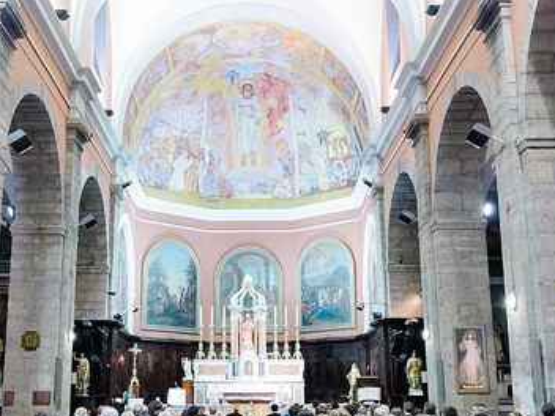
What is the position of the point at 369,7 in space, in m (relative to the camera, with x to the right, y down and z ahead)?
(2.25, -4.93, 19.84)

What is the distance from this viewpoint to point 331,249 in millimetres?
27187

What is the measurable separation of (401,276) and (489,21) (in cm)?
945

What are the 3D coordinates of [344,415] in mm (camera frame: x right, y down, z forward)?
(544, 1694, 6521)

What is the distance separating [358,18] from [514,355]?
1219cm

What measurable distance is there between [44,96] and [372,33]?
9588mm

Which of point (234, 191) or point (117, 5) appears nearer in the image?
point (117, 5)

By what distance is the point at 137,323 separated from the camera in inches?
1001

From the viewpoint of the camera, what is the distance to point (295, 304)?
27257 mm

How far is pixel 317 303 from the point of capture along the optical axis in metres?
27.0

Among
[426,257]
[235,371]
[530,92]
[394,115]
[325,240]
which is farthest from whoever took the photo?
[325,240]

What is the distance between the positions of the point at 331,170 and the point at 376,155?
6.07 metres

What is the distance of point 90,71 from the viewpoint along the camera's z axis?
16.0 metres

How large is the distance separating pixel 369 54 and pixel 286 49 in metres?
4.73

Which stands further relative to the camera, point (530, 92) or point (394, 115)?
point (394, 115)

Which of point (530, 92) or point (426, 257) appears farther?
point (426, 257)

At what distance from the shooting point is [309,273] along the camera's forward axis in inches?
1083

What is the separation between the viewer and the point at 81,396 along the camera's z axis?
55.6ft

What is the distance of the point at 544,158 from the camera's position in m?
10.0

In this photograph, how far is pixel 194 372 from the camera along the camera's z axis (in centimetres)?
2265

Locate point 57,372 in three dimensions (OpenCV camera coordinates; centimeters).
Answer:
(-405, 303, 1437)

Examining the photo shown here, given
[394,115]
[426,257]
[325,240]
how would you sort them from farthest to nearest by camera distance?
[325,240]
[394,115]
[426,257]

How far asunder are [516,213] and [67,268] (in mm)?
8320
